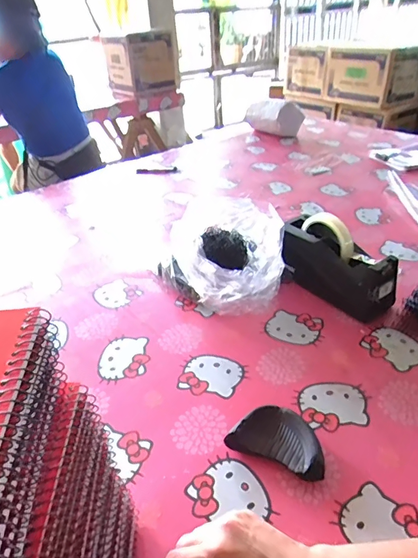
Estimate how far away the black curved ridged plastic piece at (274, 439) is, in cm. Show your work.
Endpoints: (226, 435), (324, 476)
Real size ≈ 12.1 cm
Size in the image = √((324 - 226)² + (476 - 435)²) = 106 px
Focal length ≈ 410 px
Depth = focal length × real size / size in the image = 410 × 12.1 / 106 = 46.8 cm
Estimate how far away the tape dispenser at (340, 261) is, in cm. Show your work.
Endpoints: (284, 225), (395, 301)
Real size ≈ 21.9 cm
Size in the image = √((395 - 284)² + (301 - 225)²) = 135 px
Depth = focal length × real size / size in the image = 410 × 21.9 / 135 = 66.5 cm
